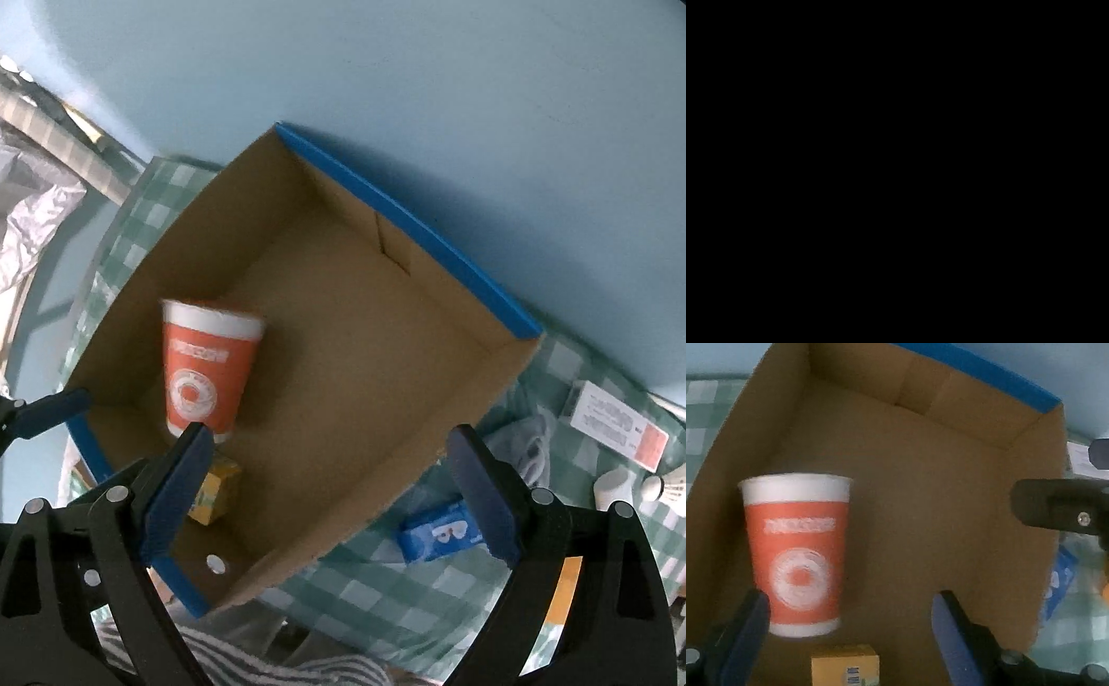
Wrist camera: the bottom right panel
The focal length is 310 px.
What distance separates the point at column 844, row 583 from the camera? The distance between the lens and the point at column 844, row 583 is 258 mm.
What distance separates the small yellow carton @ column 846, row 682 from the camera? The distance between the lens and the small yellow carton @ column 846, row 682 is 193 mm.
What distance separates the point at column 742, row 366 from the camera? The distance between the lens and the point at column 742, row 366 is 261 mm.
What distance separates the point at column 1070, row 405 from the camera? The distance between the lens and the point at column 1070, row 405 is 305 mm.
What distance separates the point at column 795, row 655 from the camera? The distance between the lens and the point at column 795, row 655 is 228 mm.
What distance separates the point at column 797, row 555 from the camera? The distance between the lens and the point at column 797, row 555 is 185 mm.
